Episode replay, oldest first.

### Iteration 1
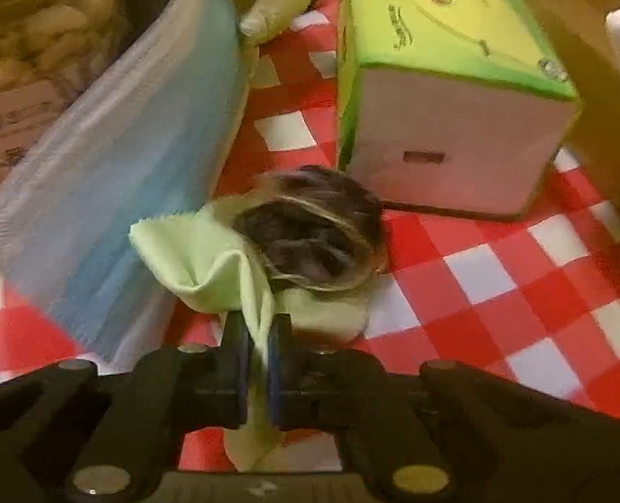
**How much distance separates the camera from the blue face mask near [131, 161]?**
16.0 cm.

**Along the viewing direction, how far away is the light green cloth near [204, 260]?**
15.9 cm.

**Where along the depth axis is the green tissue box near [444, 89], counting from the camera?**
19.6 cm.

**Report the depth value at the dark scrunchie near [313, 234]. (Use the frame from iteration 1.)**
19.0 cm.

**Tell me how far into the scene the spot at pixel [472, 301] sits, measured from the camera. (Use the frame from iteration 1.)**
22.6 cm.


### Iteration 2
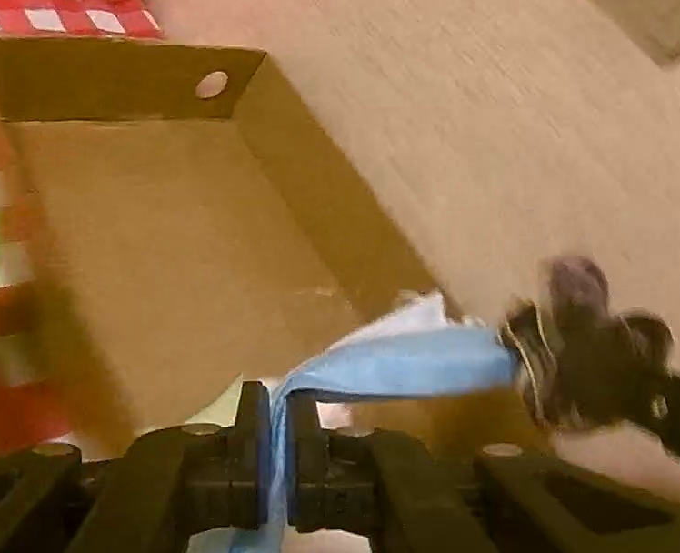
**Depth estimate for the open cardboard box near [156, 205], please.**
38.7 cm.

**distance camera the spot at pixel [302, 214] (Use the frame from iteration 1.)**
19.0 cm.

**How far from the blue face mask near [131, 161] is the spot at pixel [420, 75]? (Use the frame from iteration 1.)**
10.9 cm.


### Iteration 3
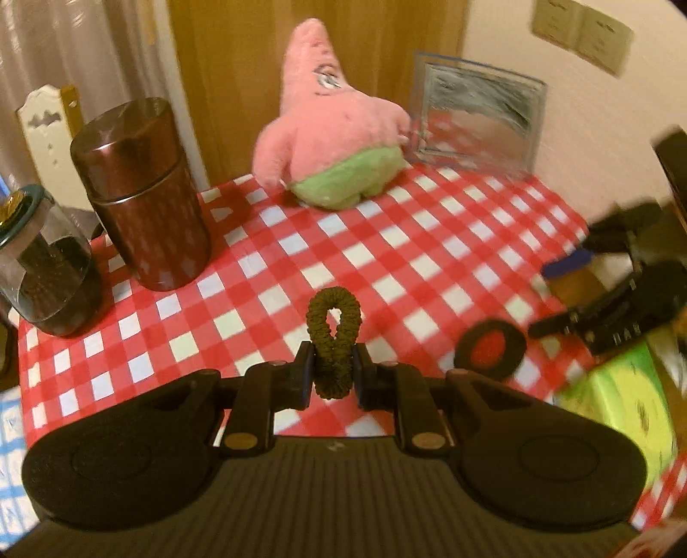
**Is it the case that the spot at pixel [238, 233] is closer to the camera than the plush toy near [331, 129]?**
No.

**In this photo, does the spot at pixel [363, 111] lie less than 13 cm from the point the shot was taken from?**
No.

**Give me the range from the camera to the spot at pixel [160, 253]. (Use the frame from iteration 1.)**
15.5 cm.

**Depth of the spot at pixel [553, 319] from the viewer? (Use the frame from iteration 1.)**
22.5 cm.

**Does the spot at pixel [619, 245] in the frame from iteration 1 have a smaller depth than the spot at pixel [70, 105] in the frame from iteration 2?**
Yes.

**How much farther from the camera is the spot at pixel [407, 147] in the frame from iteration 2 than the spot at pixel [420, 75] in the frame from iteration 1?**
19.8 cm.

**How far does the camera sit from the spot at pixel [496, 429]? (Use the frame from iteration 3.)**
6.0 cm.

